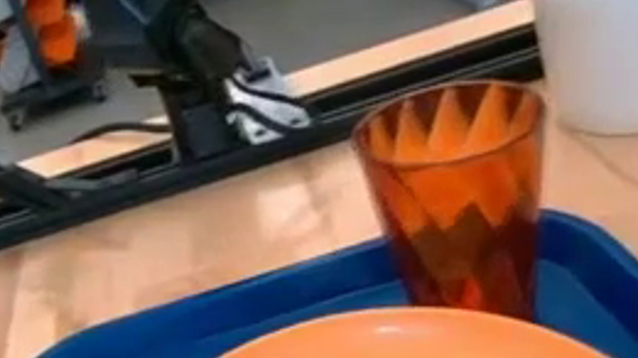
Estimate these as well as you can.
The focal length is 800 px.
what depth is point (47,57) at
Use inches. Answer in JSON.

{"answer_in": 132.0}

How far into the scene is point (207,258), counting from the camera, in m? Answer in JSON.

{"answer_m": 0.553}

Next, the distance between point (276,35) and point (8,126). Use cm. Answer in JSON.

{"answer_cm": 118.9}

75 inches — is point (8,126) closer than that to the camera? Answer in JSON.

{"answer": false}

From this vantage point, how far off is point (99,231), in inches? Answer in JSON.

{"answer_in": 24.4}

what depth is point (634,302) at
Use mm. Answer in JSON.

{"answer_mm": 408}

